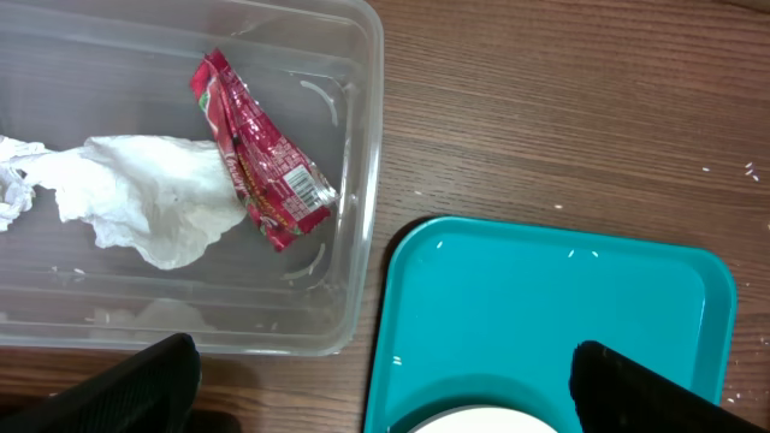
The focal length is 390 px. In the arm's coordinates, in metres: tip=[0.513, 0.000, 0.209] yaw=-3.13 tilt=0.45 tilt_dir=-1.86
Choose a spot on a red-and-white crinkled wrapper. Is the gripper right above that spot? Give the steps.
Red-and-white crinkled wrapper: at (286, 194)
Spot straight below the gripper: (353, 276)
Gap right in the image ≈ -0.042 m
Gap up in the image ≈ 0.044 m
Image right, in the arm's axes = (cos(yaw), sin(yaw)) = (cos(-3.13), sin(-3.13)) = (-1.000, -0.012)
Image up, in the arm's axes = (-sin(yaw), cos(yaw)) = (0.012, -1.000)
Move = gap right * image right + gap up * image up = -0.042 * (-1.000, -0.012) + 0.044 * (0.012, -1.000) = (0.043, -0.043) m
New position = tip + move = (0.513, 0.000) + (0.043, -0.043) = (0.556, -0.043) m
Distance to move = sqrt(0.043^2 + (-0.043)^2) = 0.061 m
Lined up (within 0.02 m)? 0.061 >= 0.02, so no
